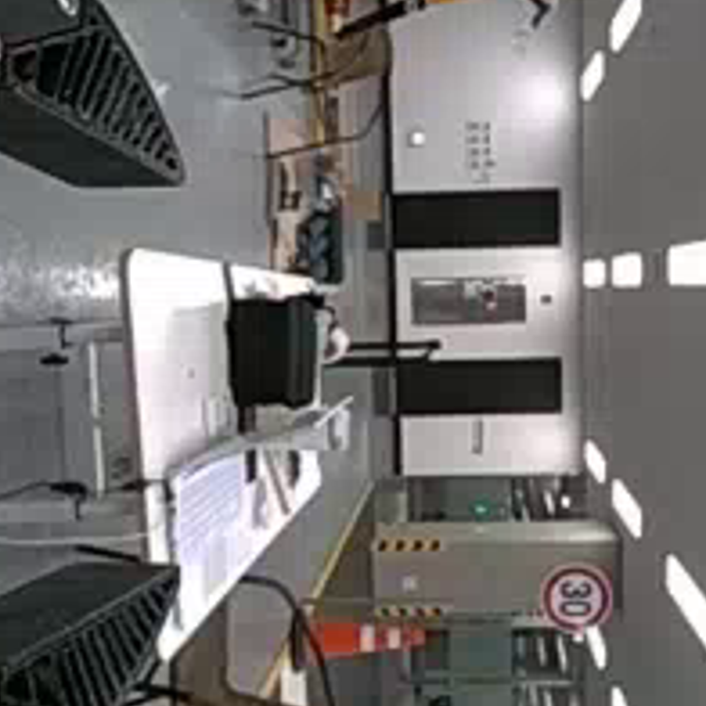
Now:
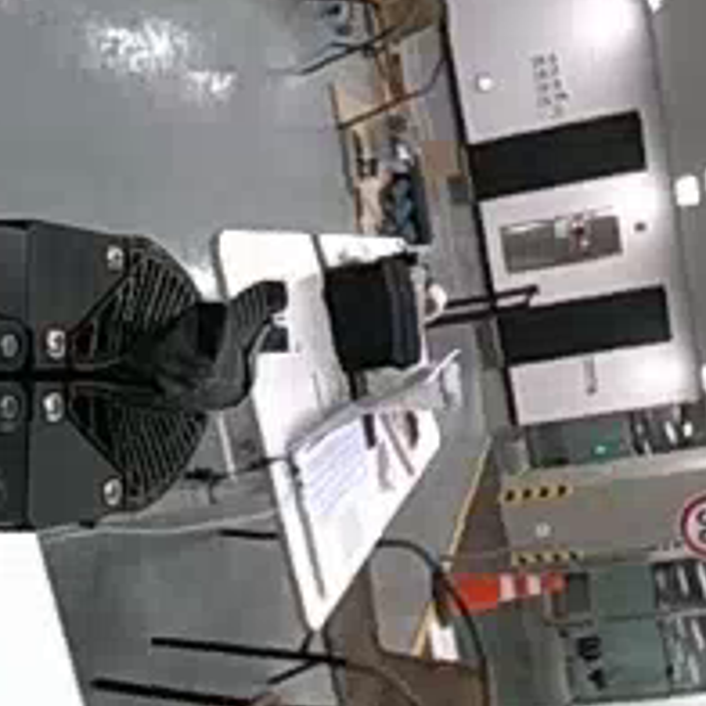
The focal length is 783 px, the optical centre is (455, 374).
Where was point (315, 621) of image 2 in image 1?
[164, 651]
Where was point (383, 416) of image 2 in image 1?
[267, 452]
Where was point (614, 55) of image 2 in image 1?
[543, 134]
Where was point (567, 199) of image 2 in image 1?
[480, 262]
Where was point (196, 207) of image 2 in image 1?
[114, 214]
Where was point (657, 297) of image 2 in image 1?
[553, 368]
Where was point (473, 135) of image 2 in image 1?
[399, 185]
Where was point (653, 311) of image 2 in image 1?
[547, 382]
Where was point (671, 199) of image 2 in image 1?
[578, 278]
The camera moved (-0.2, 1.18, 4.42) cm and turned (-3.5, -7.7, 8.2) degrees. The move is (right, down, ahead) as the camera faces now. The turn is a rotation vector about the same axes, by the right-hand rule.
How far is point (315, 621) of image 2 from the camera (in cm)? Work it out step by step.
Same point in image 1: (164, 651)
Lens distortion: small
With the camera's turn undone = (164, 651) rotated by (3.5, 7.7, -8.2) degrees = (319, 619)
Shift in x = 319 - 315 = 4 px, too small to triangulate
Depth ~ 114.3 cm
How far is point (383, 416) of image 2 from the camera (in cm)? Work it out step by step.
Same point in image 1: (267, 452)
Lens distortion: small
With the camera's turn undone = (267, 452) rotated by (3.5, 7.7, -8.2) degrees = (385, 421)
Shift in y = 421 - 416 = 5 px, too small to triangulate
Depth ~ 168.9 cm
